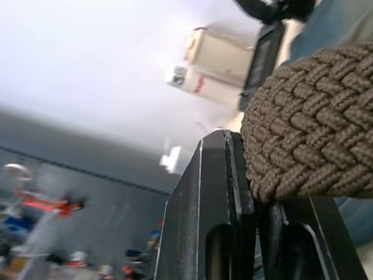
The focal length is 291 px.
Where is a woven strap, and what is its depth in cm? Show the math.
Position in the image: (345, 135)
Edges: (352, 44), (352, 196)
Apparent size = 196 - 44 = 152 px
True size: about 3.1 cm
Depth = focal length * true size / apparent size = 291 * 3.1 / 152 = 5.9 cm
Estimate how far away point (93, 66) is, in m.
0.854
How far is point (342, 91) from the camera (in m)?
0.058
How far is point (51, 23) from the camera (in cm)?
79.1
